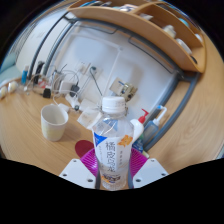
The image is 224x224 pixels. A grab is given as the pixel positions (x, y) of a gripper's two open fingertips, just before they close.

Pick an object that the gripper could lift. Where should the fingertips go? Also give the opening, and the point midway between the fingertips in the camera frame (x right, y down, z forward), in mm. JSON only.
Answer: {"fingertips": [[38, 122], [65, 132]], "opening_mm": 90, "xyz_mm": [-171, 45, 196]}

